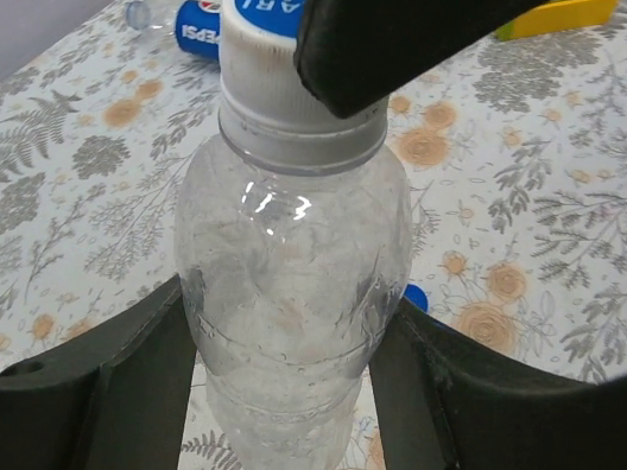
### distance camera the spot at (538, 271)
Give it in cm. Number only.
36

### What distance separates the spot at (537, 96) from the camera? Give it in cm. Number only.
44

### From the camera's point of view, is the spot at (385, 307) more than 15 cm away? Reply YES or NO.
NO

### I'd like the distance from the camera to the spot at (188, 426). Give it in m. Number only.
0.32

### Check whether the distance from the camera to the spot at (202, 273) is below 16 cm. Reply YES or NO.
YES

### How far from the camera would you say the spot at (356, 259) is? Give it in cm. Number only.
9

